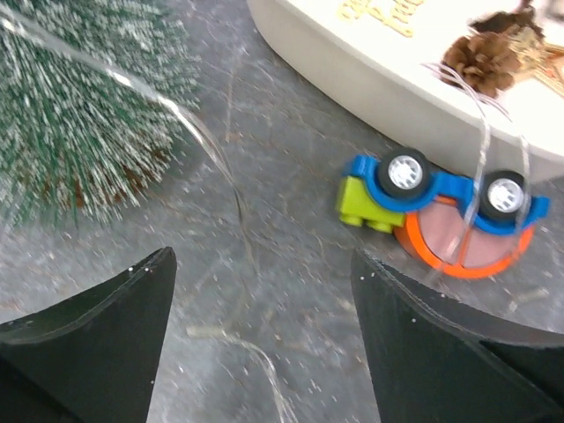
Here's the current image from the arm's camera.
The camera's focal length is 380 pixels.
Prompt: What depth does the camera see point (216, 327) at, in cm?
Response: 20.3

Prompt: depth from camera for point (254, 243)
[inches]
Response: 8.8

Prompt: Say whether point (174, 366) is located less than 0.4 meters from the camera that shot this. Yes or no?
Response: yes

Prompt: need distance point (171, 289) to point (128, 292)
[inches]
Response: 1.8

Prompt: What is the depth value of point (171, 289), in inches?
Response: 5.6

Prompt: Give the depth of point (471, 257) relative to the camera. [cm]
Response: 19.3

